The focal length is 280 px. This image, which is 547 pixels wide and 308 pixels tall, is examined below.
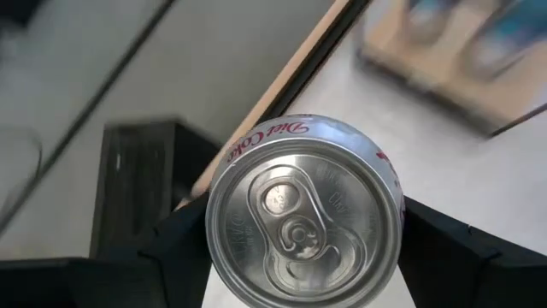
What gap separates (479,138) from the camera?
349 mm

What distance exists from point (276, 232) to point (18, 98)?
2.206 metres

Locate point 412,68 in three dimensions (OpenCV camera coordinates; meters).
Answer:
(0.169, -0.109, 0.341)

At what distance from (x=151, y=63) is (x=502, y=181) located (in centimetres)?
158.0

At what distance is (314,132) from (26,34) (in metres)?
2.431

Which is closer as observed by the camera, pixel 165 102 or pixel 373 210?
pixel 373 210

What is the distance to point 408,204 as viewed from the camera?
0.302 ft

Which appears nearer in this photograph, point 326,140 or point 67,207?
point 326,140

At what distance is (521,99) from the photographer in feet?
1.009

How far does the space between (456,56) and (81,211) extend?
1.615 meters

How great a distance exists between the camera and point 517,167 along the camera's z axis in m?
0.333

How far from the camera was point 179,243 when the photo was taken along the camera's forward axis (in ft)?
0.227

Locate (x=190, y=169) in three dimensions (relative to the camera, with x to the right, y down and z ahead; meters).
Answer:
(-0.223, 0.035, 0.719)

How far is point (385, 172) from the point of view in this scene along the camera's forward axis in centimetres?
8.6

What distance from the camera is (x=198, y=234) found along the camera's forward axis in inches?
3.19

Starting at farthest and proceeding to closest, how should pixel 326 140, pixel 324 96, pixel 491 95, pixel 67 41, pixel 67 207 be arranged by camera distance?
pixel 67 41 → pixel 67 207 → pixel 324 96 → pixel 491 95 → pixel 326 140

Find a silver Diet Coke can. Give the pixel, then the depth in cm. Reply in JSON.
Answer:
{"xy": [304, 213], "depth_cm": 8.6}

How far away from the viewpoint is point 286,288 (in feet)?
0.286
